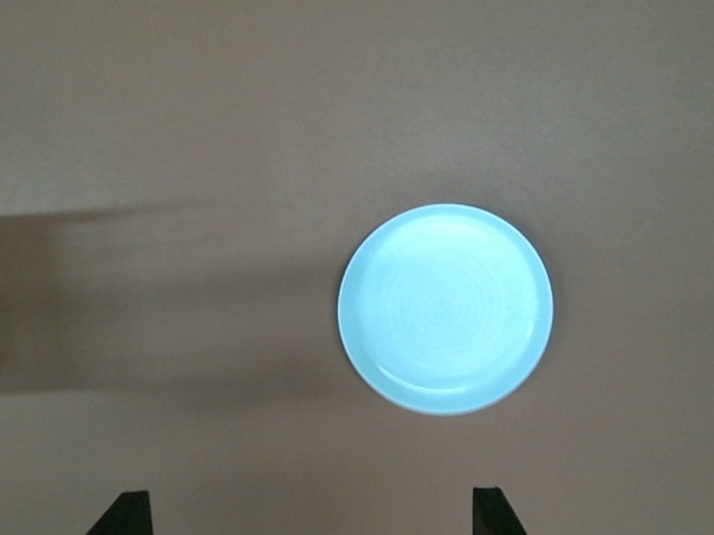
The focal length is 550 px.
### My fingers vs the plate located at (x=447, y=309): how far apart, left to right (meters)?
0.102 to the right

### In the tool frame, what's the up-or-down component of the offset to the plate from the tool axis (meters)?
0.014 up

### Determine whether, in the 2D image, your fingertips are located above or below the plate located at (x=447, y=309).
below

